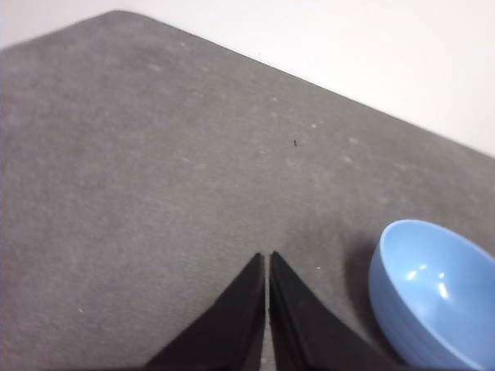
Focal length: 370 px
Relative to the gripper, how far over to the left or right is the blue bowl at x=446, y=298?
Answer:
14.9cm right or so.
If the gripper moves 10cm in the direction it points, is it still short of the blue bowl at x=446, y=298, or not? Return a boolean.
Answer:
True
In the robot's wrist image, does the tool tip move up or down to aim at the blue bowl at x=446, y=298?
Answer:
Go down to aim at the blue bowl at x=446, y=298.
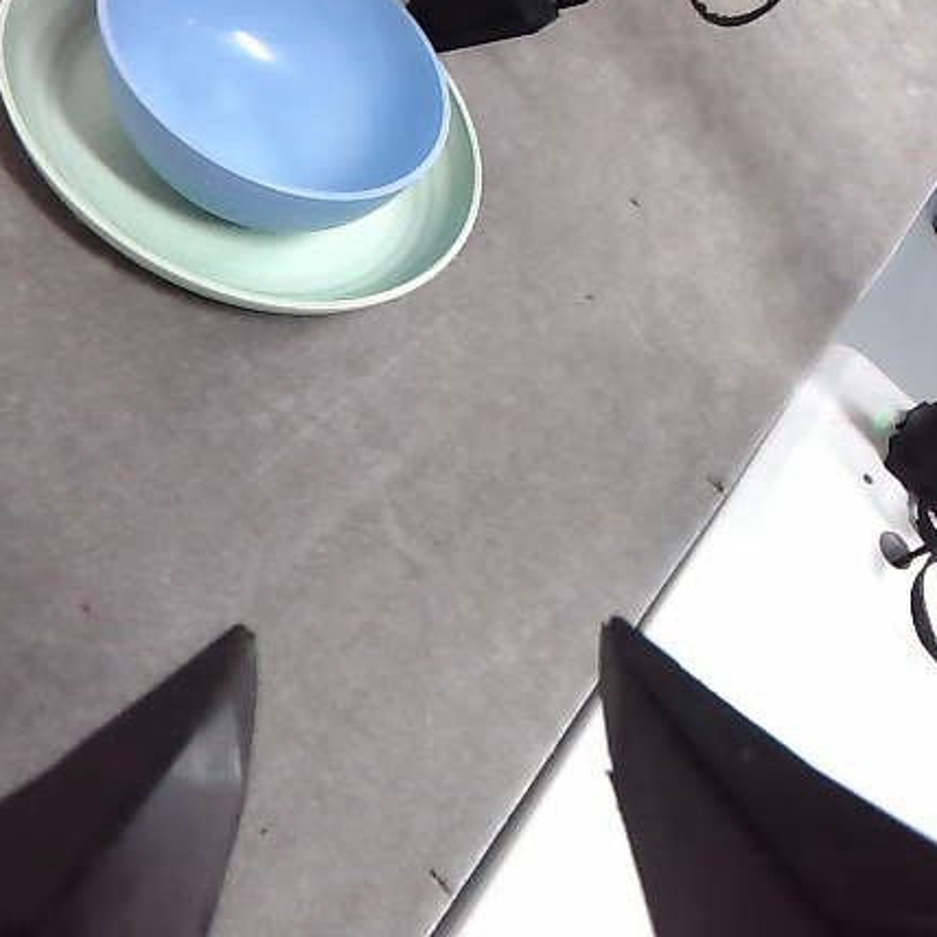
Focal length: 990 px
Relative to the gripper, how far over to the left or right is the green plate at x=371, y=257?
Answer:
2.7cm left or so.
If the gripper moves 80cm in the direction it points, is it still short of the blue bowl at x=272, y=75, or not? Return a boolean.
Answer:
False
In the robot's wrist image, does the tool tip move up or down to aim at the blue bowl at x=272, y=75?
Answer:
Go up to aim at the blue bowl at x=272, y=75.
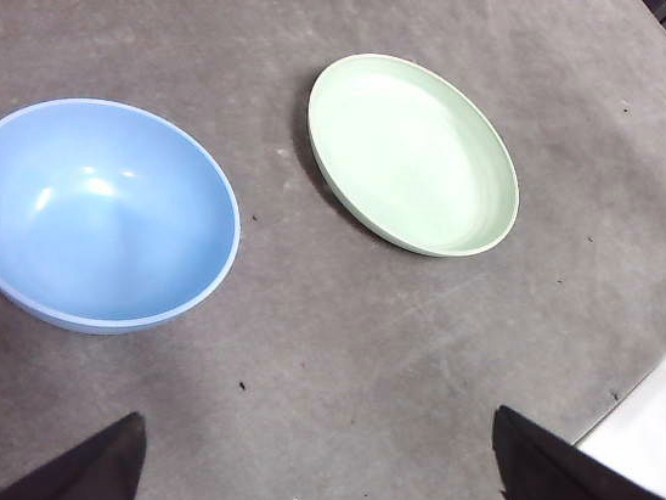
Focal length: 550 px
Relative to the gripper, how far over to the left or right is the blue bowl at x=97, y=213?
Answer:
13.3cm left or so.
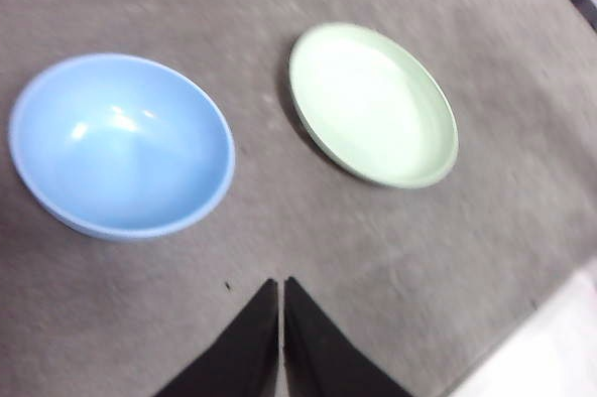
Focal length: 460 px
Relative to the gripper, how far over to the left or right is the bowl at x=121, y=144?
Answer:
12.0cm left or so.
